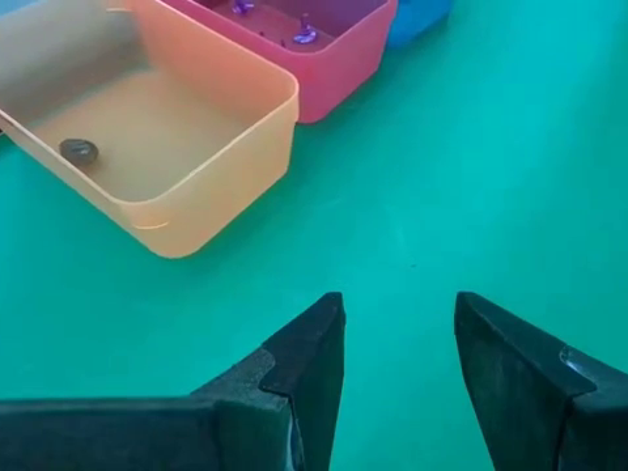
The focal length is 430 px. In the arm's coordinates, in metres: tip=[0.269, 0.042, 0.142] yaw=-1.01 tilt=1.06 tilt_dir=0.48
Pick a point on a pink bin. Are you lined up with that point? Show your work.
Pink bin: at (331, 52)
Spot straight below the gripper: (343, 451)
Error right in the picture ≈ -0.024 m
Error up in the picture ≈ 0.234 m
Picture right, in the arm's axes = (cos(yaw), sin(yaw)) = (cos(-1.01), sin(-1.01)) = (0.532, -0.847)
Picture up, in the arm's axes = (-sin(yaw), cos(yaw)) = (0.847, 0.532)
Move = error right * picture right + error up * picture up = -0.024 * (0.532, -0.847) + 0.234 * (0.847, 0.532) = (0.185, 0.145) m
Target = tip + move = (0.269, 0.042) + (0.185, 0.145) = (0.454, 0.187) m
Distance to move = sqrt(0.185^2 + 0.145^2) = 0.235 m
Lined up (within 0.02 m)? 0.235 >= 0.02, so no
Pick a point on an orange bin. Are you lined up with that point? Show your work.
Orange bin: at (173, 145)
Spot straight below the gripper: (343, 451)
Error right in the picture ≈ -0.133 m
Error up in the picture ≈ 0.196 m
Picture right, in the arm's axes = (cos(yaw), sin(yaw)) = (cos(-1.01), sin(-1.01)) = (0.532, -0.847)
Picture up, in the arm's axes = (-sin(yaw), cos(yaw)) = (0.847, 0.532)
Move = error right * picture right + error up * picture up = -0.133 * (0.532, -0.847) + 0.196 * (0.847, 0.532) = (0.095, 0.217) m
Target = tip + move = (0.269, 0.042) + (0.095, 0.217) = (0.364, 0.259) m
Distance to move = sqrt(0.095^2 + 0.217^2) = 0.237 m
Lined up (within 0.02 m)? 0.237 >= 0.02, so no
